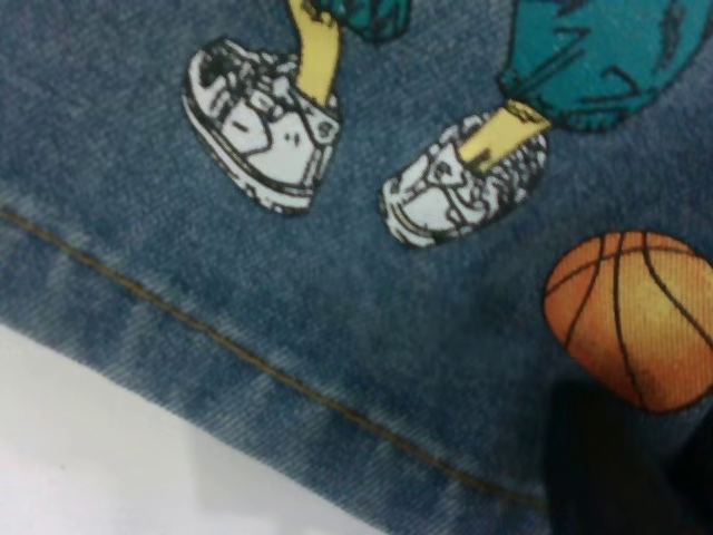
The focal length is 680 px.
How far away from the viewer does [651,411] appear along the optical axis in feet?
0.365

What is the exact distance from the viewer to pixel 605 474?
9.3 cm

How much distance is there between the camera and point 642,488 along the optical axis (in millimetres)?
90

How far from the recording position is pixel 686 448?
103 mm

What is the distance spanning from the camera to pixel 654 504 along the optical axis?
0.086 m

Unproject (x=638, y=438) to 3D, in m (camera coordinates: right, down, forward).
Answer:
(0.043, 0.026, 0.109)

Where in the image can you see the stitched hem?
(224, 334)

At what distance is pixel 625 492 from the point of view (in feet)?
0.292

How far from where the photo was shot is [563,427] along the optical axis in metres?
0.112

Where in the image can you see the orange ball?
[634, 318]

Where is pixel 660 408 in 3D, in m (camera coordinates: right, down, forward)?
(0.048, 0.022, 0.111)

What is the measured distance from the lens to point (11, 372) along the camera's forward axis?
0.442 ft
